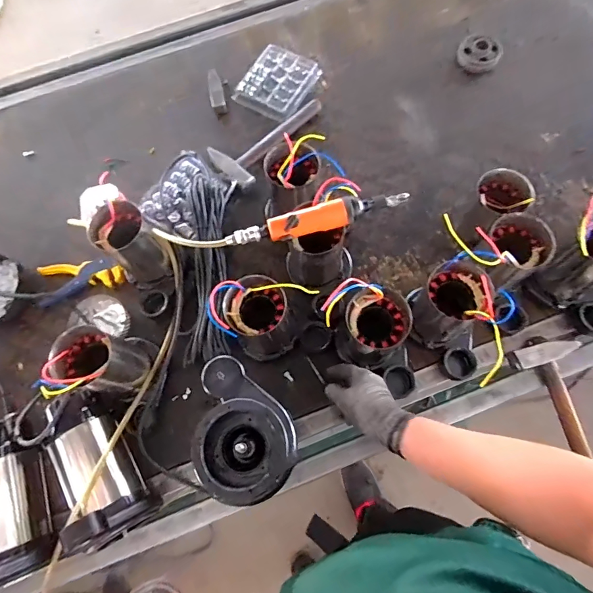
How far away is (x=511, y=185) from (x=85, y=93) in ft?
3.095

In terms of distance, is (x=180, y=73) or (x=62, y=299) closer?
(x=62, y=299)

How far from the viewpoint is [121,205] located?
26.56 inches

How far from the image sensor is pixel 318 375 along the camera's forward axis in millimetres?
707

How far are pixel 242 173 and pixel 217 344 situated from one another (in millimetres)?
360

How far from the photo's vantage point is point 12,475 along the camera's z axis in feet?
2.062

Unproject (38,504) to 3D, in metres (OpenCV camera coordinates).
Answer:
(-0.412, 0.332, 0.639)

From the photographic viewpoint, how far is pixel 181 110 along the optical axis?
36.73 inches

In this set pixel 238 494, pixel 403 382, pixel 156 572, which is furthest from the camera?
pixel 156 572

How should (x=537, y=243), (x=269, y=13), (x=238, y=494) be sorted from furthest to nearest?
(x=269, y=13)
(x=537, y=243)
(x=238, y=494)

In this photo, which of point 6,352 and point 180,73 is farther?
point 180,73

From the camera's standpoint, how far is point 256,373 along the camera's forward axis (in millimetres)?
709

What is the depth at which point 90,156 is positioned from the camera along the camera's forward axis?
0.928m

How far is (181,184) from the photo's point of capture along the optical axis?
0.851 meters

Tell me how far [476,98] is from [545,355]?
0.616 m

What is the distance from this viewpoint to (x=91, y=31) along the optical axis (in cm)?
218.6

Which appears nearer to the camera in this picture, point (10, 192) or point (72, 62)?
point (10, 192)

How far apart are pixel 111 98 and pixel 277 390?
78.0cm

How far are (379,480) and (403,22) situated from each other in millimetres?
1392

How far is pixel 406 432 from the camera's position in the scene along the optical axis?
51.5 cm

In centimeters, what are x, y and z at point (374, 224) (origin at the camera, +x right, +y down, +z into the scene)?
(15.7, -14.5, 80.7)

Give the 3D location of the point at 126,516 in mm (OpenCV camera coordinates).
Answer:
(-237, 307, 559)

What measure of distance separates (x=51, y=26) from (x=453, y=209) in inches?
97.93
